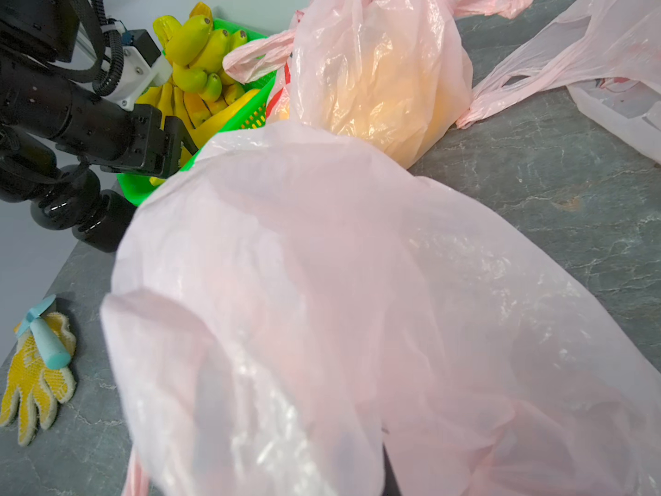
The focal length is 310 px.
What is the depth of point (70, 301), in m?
0.513
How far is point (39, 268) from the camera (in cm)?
55.7
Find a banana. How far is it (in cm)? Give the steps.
Location: (207, 60)
Opposite edges: (203, 68), (228, 34)
Size in the image = sqrt((228 - 203)**2 + (68 - 34)**2) = 42 px
Physical size ~ 6.0 cm
Depth = focal length * physical size / size in the image = 310 * 6.0 / 42 = 44.3 cm
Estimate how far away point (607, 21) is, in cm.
29.2
